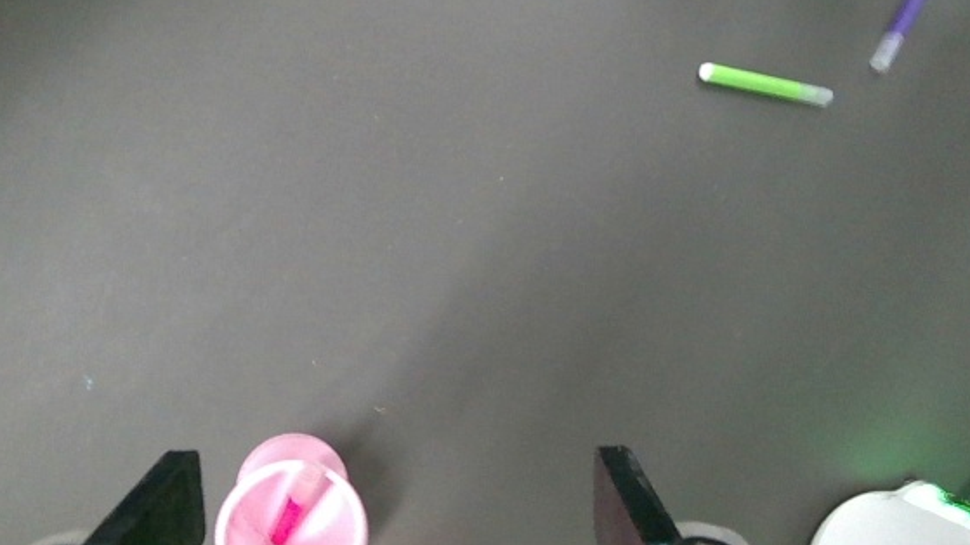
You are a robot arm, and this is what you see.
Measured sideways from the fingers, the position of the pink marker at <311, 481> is eight centimetres to the left.
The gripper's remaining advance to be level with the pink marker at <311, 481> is twenty-six centimetres.
